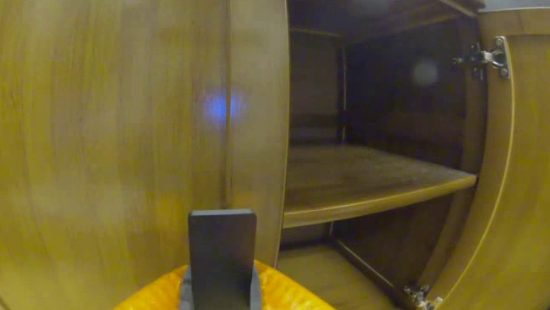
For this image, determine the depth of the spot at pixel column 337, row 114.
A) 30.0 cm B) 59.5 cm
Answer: B)
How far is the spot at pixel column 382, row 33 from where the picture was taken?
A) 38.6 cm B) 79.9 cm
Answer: A)
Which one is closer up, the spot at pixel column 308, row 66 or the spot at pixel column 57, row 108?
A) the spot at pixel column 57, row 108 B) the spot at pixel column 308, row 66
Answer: A)
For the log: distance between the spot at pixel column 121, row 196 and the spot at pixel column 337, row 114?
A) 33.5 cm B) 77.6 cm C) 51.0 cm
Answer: C)
